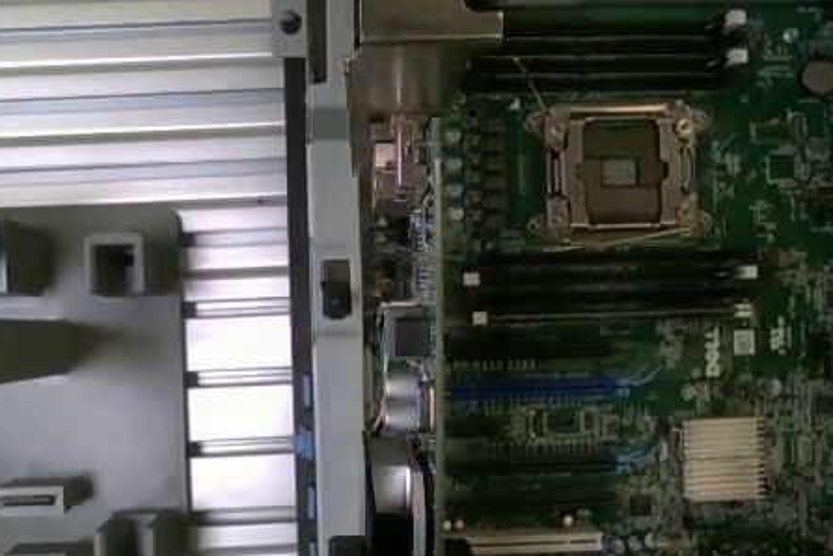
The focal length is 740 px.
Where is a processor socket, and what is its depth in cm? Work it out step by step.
Position in the image: (621, 157)
Edge pixels: (550, 171), (693, 175)
Size in the image = √((693 − 550)² + (175 − 171)²) = 143 px
Real size ≈ 7.8 cm
Depth = focal length × real size ÷ size in the image = 740 × 7.8 ÷ 143 = 40.4 cm
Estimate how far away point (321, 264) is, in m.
0.247
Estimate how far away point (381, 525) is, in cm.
14.8
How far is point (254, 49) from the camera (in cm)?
41.4
